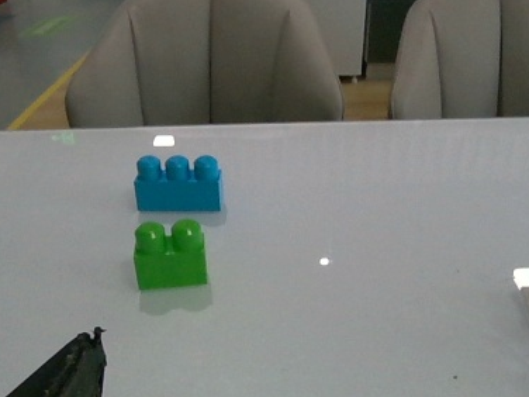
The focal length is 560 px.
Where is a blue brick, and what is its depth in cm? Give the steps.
Location: (173, 189)
Opposite edges: (134, 183), (221, 183)
Size in the image = 221 - 134 = 87 px
Real size ≈ 9.6 cm
Distance = focal length × real size / size in the image = 560 × 9.6 / 87 = 61.8 cm
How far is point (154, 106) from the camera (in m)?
1.058
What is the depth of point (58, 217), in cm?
64.2
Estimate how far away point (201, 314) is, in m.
0.490
